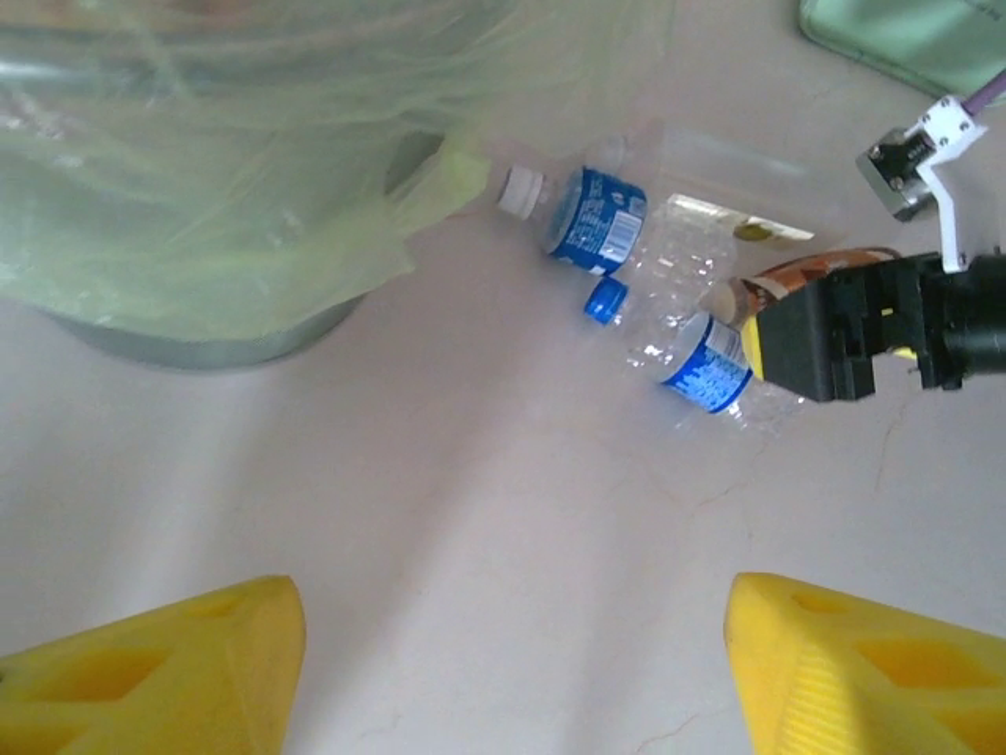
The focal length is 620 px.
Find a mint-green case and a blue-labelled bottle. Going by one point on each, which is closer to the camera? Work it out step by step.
Mint-green case: pixel (940, 46), depth ≈ 56.7 cm
Blue-labelled bottle: pixel (588, 216), depth ≈ 38.6 cm
Compare the depths: 38.6 < 56.7
Closer: blue-labelled bottle
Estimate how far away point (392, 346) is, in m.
0.387
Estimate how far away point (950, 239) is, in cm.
26.9
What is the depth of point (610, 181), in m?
0.394
